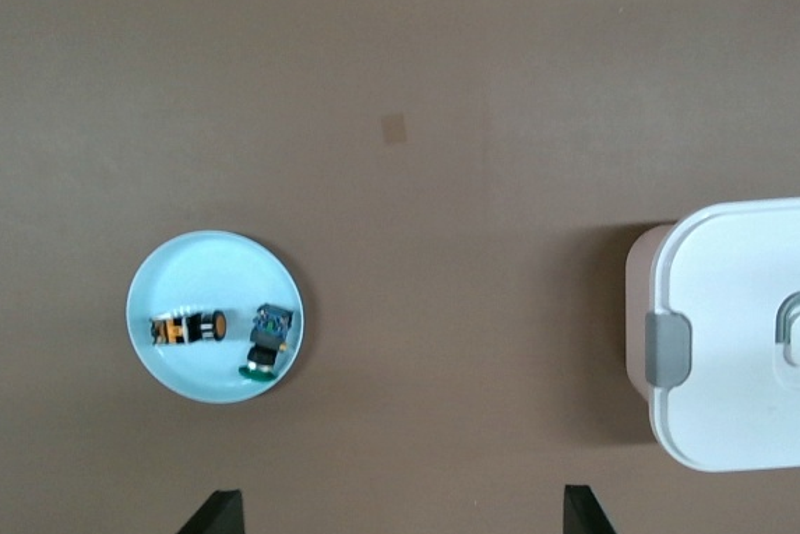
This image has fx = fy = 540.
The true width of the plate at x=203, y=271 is 187 millimeters.
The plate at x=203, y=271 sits 577 millimeters from the camera.
